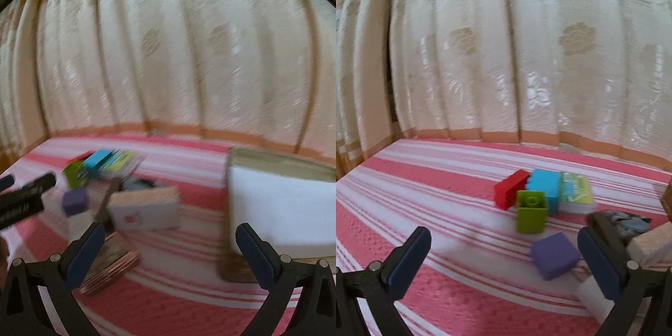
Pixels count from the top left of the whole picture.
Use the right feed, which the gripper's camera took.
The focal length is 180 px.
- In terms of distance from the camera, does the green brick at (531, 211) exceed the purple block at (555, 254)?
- yep
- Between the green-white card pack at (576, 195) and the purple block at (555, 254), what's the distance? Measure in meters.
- about 0.095 m
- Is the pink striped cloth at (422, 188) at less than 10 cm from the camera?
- nope
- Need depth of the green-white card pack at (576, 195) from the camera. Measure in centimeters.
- about 21.6 cm
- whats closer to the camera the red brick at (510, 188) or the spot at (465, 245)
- the spot at (465, 245)
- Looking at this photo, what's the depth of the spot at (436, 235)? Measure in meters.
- about 0.190 m
